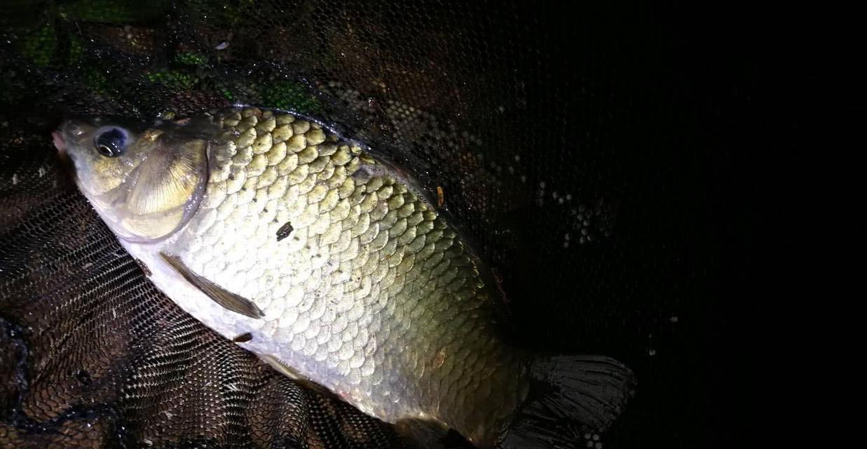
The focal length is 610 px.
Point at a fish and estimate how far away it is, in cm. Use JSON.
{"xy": [330, 271], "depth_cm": 28.0}
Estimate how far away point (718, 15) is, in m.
0.239
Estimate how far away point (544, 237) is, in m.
0.292
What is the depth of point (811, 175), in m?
0.246
